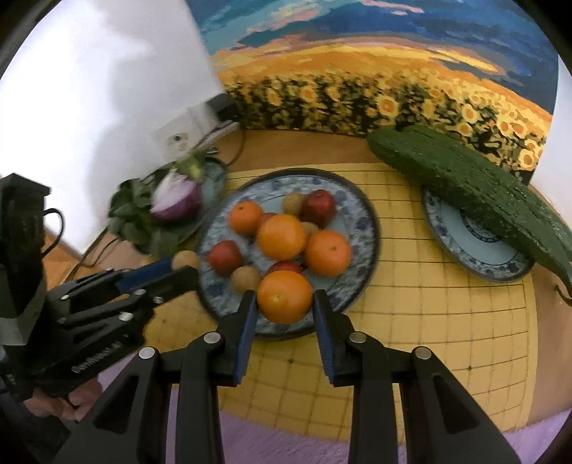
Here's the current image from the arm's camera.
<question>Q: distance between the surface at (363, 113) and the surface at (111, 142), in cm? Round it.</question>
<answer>43 centimetres.</answer>
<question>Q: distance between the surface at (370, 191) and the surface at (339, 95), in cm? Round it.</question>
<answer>14 centimetres.</answer>
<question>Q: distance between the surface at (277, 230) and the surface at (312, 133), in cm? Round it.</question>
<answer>23 centimetres.</answer>
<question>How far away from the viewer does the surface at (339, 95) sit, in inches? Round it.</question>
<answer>9 inches.</answer>
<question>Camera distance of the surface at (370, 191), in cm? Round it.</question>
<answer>21 centimetres.</answer>
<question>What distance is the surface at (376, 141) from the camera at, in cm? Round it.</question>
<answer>19 centimetres.</answer>
